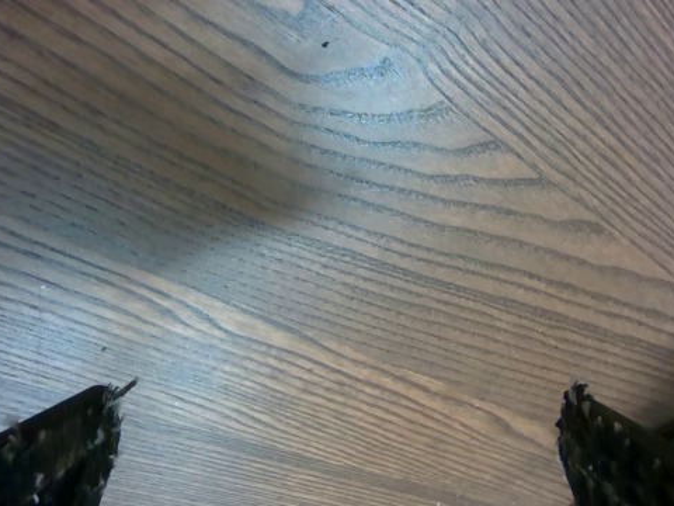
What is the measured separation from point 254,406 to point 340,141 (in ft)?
0.454

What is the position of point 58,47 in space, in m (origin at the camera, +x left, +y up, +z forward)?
(0.090, 0.067, 0.148)

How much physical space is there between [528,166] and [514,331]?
9.5 centimetres

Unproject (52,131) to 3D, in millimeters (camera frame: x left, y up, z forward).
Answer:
(98, 42, 158)

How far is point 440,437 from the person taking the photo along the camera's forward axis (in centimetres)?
27.7

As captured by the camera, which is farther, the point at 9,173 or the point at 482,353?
the point at 482,353

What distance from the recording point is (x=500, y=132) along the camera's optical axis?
199 mm

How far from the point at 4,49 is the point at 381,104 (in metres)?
0.128

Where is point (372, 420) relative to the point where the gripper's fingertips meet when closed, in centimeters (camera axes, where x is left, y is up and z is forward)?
(-1.9, -6.1, 16.1)

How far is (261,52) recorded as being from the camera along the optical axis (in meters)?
0.163

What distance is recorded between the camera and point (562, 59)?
0.191 meters

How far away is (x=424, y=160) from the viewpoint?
0.196m

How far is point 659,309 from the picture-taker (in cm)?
27.6

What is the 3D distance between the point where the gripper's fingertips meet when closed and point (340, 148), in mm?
118

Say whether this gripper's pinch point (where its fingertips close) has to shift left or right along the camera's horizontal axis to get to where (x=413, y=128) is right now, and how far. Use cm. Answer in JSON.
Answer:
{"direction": "right", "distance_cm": 3.1}

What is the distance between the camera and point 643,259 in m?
0.254

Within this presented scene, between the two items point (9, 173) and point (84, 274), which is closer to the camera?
point (9, 173)

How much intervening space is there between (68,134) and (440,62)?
0.459 ft

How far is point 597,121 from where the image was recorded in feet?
0.682

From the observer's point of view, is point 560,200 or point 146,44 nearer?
point 146,44

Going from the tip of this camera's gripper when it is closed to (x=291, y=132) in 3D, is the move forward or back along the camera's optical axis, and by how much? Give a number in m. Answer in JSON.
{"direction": "forward", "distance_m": 0.082}

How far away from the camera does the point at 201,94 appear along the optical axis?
164mm

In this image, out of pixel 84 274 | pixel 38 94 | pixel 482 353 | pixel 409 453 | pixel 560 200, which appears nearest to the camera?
pixel 38 94

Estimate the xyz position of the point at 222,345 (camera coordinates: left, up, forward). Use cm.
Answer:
(5.3, -4.2, 21.1)

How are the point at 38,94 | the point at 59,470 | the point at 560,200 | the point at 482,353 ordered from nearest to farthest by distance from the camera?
the point at 59,470 → the point at 38,94 → the point at 560,200 → the point at 482,353

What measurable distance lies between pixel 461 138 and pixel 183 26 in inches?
4.58

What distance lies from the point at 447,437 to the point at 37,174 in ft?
0.828
